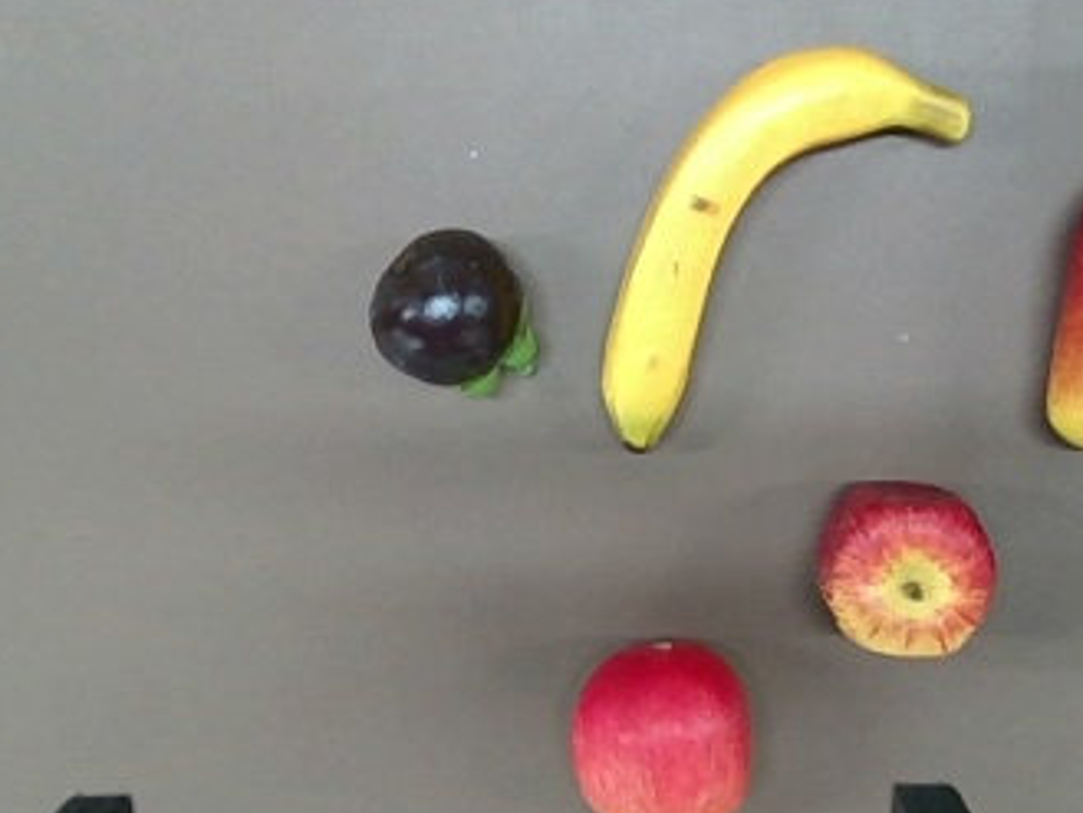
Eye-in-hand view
Input: will need to grip the apple near (903, 544), how wide is it
Round it. Tell me briefly.
Output: The apple near (903, 544): about 7 cm.
Input: depth from camera for the pomegranate
Round it. Answer in a sentence.
Output: It's 50 cm away.
Input: Give me the range from the camera to the banana. Round it. Tell me briefly.
Output: Close to 49 cm.
Input: How far is it from the banana near (808, 100) over to the apple near (903, 544)? Round it. Tell me briefly.
Output: Roughly 17 cm in a straight line.
Input: Looking at this photo, what's the depth of the apple near (903, 544)? Round it. Tell me briefly.
Output: Depth: 48 cm.
